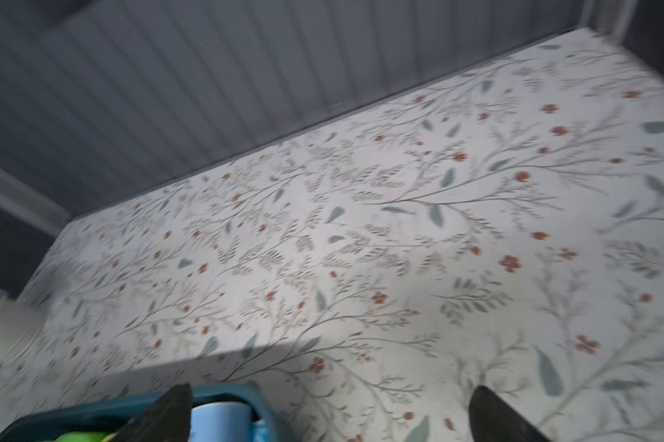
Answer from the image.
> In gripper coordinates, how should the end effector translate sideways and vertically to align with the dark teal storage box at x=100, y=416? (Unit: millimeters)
230 mm left; 177 mm down
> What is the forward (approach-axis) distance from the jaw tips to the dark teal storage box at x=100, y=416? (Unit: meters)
About 0.110 m
